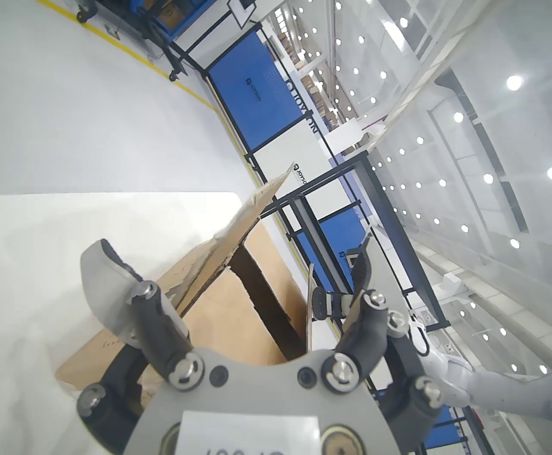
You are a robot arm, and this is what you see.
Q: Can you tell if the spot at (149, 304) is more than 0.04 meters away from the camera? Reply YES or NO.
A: YES
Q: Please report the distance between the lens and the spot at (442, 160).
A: ~4.66 meters
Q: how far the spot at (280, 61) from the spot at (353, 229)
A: ~2.59 meters
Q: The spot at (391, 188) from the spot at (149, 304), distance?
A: ~6.99 meters
